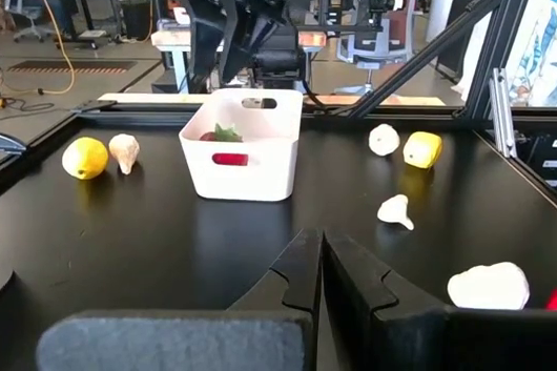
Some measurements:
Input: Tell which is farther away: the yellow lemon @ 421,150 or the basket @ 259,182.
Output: the yellow lemon
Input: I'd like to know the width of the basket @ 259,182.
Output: 130mm
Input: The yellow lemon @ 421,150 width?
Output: 47mm
